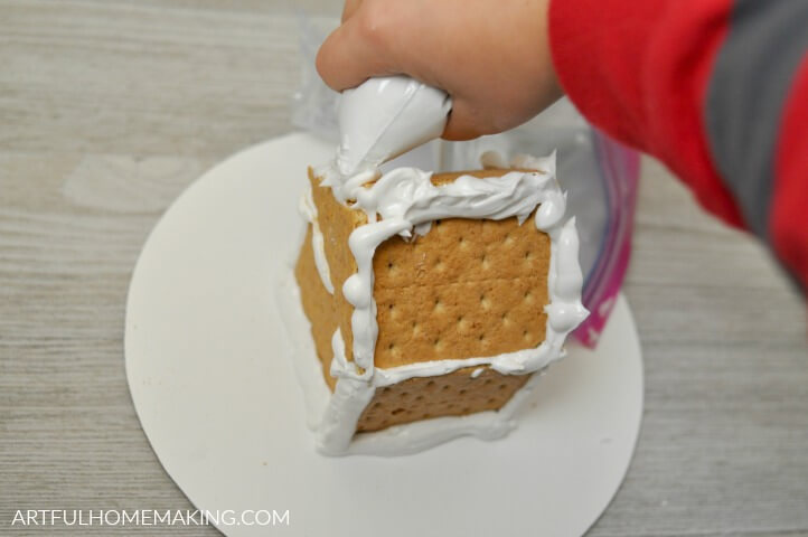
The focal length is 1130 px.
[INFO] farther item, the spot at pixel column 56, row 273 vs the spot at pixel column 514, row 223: The spot at pixel column 56, row 273
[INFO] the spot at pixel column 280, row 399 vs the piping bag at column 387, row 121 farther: The spot at pixel column 280, row 399
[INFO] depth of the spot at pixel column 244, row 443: 40 cm
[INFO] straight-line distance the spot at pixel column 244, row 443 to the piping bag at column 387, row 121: 13 cm
